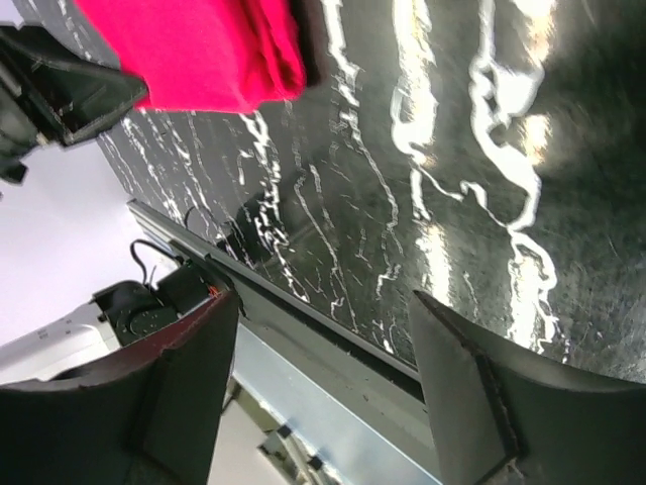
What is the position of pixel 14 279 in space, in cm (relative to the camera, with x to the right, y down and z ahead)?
(-55.9, 5.8, 69.9)

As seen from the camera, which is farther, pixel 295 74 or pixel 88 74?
pixel 88 74

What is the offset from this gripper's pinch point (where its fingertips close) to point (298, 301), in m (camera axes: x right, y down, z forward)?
(-0.027, 0.034, 0.240)

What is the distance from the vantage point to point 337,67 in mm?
180

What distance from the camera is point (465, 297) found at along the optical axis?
20.5cm

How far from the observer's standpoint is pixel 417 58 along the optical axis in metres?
0.148

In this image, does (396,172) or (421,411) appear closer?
(396,172)

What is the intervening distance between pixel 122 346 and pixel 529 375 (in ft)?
1.742

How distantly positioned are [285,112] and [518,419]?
20.2 centimetres

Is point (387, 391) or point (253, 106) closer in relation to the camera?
point (253, 106)

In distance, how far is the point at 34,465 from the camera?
5.2cm

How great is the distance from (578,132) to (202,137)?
0.945ft

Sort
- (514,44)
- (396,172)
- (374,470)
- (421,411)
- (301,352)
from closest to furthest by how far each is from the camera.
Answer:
(514,44)
(396,172)
(421,411)
(301,352)
(374,470)

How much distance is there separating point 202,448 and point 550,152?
142 millimetres

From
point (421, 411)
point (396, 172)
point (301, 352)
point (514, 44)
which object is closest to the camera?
point (514, 44)

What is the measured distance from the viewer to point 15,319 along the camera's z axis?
2.355 ft

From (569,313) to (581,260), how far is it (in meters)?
0.029

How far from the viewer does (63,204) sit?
708 millimetres

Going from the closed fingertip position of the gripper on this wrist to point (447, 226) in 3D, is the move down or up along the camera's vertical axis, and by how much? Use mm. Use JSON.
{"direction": "up", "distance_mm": 29}

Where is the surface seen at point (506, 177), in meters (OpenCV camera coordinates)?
(0.068, -0.026, 0.149)

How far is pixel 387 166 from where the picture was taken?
0.631 ft

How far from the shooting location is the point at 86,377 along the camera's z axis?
0.070m

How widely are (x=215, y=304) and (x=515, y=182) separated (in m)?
0.116

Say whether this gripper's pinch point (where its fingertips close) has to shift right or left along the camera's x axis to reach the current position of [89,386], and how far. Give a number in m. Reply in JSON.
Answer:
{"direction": "left", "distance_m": 0.035}

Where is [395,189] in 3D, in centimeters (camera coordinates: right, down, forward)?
(3.4, -2.9, 19.8)

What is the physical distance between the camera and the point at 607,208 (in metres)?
0.129

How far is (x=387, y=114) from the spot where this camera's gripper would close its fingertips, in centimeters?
8.6
